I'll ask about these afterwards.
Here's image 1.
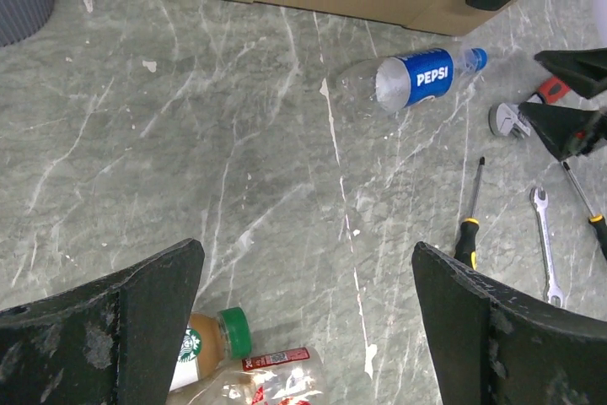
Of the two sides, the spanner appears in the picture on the right.
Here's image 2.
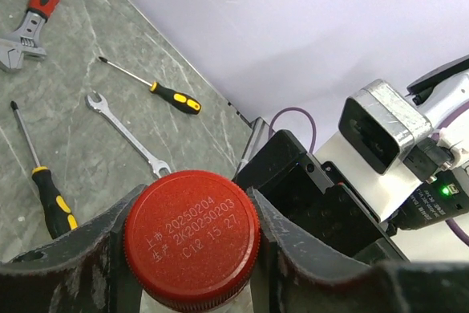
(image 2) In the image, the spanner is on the left.
